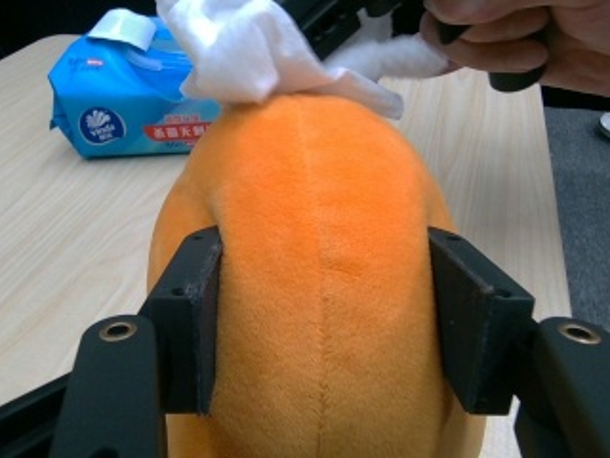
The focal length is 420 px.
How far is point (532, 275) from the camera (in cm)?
21.4
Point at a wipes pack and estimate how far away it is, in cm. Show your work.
Location: (124, 115)
Edges: (78, 40), (172, 151)
Span in the image = √((172 - 78)² + (151 - 40)²) = 145 px
Physical span ≈ 10.6 cm
Distance from the camera = focal length · physical span / span in the image = 420 · 10.6 / 145 = 30.7 cm
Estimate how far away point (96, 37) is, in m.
0.303
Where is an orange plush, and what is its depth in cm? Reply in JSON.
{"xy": [313, 186], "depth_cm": 9.1}
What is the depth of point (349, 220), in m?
0.088
